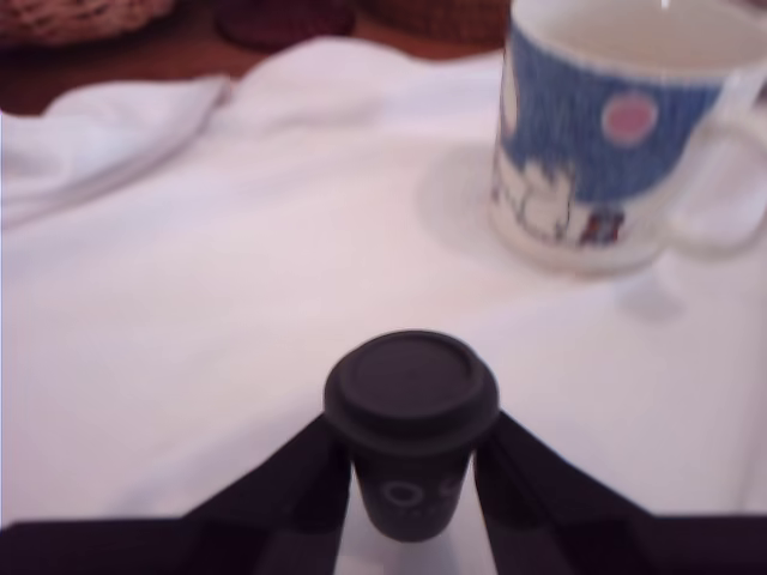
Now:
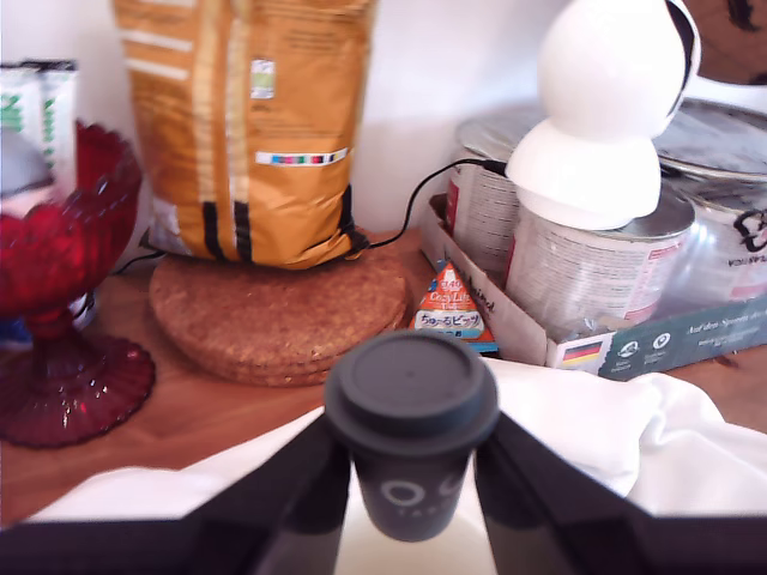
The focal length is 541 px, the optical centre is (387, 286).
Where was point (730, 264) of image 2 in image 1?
out of view
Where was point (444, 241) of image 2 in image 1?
out of view
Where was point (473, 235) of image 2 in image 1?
out of view
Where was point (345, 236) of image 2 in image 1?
out of view
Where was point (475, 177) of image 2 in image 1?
out of view
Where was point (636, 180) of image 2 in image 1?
out of view
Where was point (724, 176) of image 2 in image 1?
out of view
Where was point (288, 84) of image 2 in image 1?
out of view
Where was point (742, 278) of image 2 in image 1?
out of view
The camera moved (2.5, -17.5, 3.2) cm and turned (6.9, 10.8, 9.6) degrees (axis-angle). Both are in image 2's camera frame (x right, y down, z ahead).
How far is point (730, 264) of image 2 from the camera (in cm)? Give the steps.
Same point in image 1: out of view, so can't triangulate
Depth by eye ~ 34.8 cm
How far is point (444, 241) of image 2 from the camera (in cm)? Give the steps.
Same point in image 1: out of view, so can't triangulate
Depth by eye ~ 42.9 cm
